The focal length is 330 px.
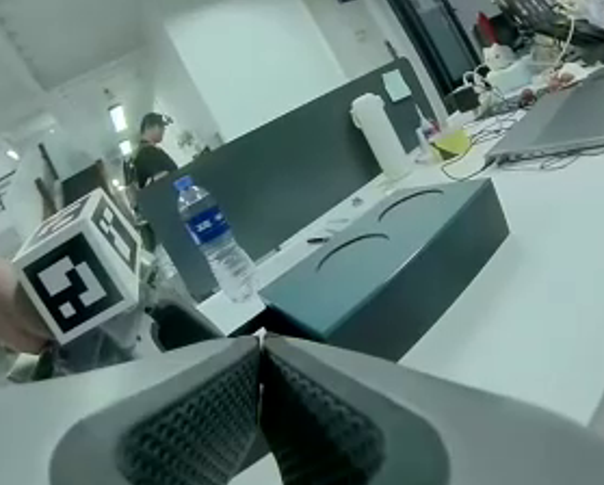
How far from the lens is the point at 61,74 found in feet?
8.326

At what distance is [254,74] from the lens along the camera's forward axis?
2497 millimetres

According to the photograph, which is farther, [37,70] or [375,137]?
[37,70]

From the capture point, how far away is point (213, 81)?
2355 millimetres

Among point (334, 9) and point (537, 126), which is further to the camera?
point (334, 9)

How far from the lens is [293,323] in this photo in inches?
11.44

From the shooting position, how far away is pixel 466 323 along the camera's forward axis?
26.8 centimetres

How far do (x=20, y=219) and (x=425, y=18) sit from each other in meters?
5.158

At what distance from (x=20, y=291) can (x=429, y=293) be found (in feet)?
1.036

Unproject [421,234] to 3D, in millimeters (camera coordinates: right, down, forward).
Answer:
(110, -5, 299)

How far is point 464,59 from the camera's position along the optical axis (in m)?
3.478

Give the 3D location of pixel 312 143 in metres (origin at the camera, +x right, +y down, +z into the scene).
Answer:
(0.026, -0.213, 0.693)

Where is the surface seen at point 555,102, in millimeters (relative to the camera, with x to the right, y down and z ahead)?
(513, -249, 533)

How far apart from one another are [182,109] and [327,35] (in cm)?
163.8

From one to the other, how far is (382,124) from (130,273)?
2.086ft

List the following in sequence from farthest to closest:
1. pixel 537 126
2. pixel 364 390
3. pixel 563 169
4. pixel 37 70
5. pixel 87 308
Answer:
pixel 37 70 → pixel 537 126 → pixel 563 169 → pixel 87 308 → pixel 364 390

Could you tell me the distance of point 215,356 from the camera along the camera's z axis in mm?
100

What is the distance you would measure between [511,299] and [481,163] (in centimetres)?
37.3

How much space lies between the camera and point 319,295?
0.977 feet

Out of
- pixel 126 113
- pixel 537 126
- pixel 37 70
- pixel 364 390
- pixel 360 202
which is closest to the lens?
pixel 364 390

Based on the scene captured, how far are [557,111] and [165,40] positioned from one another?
2.799m

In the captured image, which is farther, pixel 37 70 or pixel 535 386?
pixel 37 70

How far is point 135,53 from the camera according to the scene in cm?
291.3
